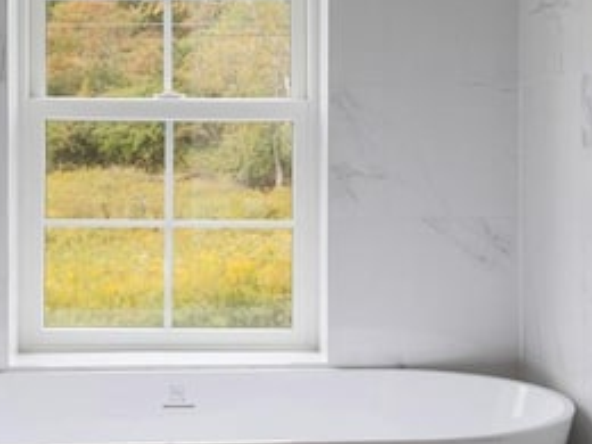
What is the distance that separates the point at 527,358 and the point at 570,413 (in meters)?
0.60

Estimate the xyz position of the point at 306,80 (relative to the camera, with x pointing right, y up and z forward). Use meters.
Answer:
(0.03, 0.43, 3.75)

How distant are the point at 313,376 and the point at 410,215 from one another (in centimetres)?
54

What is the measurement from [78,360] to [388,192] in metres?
1.01

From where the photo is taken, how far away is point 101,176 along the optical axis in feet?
12.2

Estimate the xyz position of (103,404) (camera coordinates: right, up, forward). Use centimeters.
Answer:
(-54, -51, 348)

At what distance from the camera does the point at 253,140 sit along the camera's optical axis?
3760mm

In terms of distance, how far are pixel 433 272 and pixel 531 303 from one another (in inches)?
11.1

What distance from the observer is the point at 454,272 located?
363 centimetres

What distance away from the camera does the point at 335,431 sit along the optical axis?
11.6ft

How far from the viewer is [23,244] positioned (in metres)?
3.66

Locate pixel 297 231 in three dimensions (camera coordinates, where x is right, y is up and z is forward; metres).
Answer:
(0.00, -0.03, 3.76)

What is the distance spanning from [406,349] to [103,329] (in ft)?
2.93

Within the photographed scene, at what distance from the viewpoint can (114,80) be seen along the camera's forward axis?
12.2ft

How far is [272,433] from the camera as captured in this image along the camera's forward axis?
3.53m

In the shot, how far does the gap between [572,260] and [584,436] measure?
43 cm

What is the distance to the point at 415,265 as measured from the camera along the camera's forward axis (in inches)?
142

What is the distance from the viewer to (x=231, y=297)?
12.4 feet
